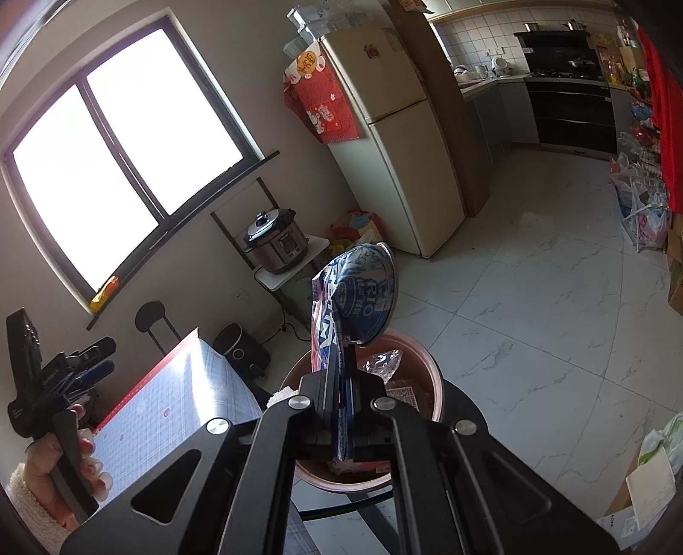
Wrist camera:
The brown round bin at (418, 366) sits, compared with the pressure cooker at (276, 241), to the right in the photo.
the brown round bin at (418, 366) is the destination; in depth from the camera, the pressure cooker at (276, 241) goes closer
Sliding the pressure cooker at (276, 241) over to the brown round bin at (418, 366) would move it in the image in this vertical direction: down.
